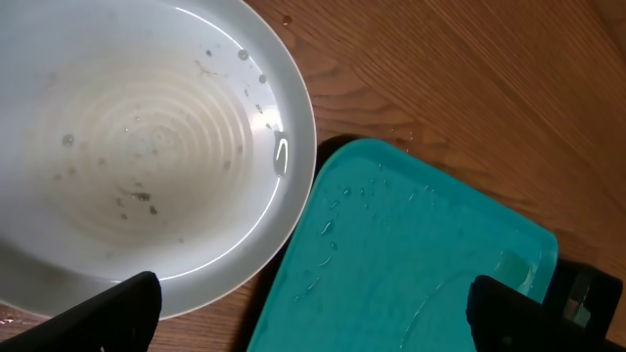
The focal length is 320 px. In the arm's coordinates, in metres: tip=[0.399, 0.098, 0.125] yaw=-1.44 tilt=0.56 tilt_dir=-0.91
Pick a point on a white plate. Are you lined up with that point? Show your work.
White plate: pixel (157, 126)
Spot straight below the gripper: (219, 196)
Error right in the picture: about -0.032 m
Error up in the picture: about 0.045 m
Picture right, in the arm's axes = (cos(yaw), sin(yaw)) = (cos(-1.44), sin(-1.44)) = (0.130, -0.991)
Picture up, in the arm's axes = (-sin(yaw), cos(yaw)) = (0.991, 0.130)
Move = error right * picture right + error up * picture up = -0.032 * (0.130, -0.991) + 0.045 * (0.991, 0.130) = (0.040, 0.038) m
Goal = tip + move = (0.399, 0.098) + (0.040, 0.038) = (0.439, 0.136) m
Distance to move = sqrt(0.040^2 + 0.038^2) = 0.055 m
Lined up (within 0.02 m)? 0.055 >= 0.02, so no
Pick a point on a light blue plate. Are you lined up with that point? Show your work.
Light blue plate: pixel (403, 234)
Spot straight below the gripper: (219, 196)
Error right in the picture: about 0.170 m
Error up in the picture: about -0.057 m
Picture right, in the arm's axes = (cos(yaw), sin(yaw)) = (cos(-1.44), sin(-1.44)) = (0.130, -0.991)
Picture up, in the arm's axes = (-sin(yaw), cos(yaw)) = (0.991, 0.130)
Move = error right * picture right + error up * picture up = 0.170 * (0.130, -0.991) + (-0.057) * (0.991, 0.130) = (-0.034, -0.176) m
Goal = tip + move = (0.399, 0.098) + (-0.034, -0.176) = (0.365, -0.078) m
Distance to move = sqrt((-0.034)^2 + (-0.176)^2) = 0.179 m
Lined up (within 0.02 m)? 0.179 >= 0.02, so no
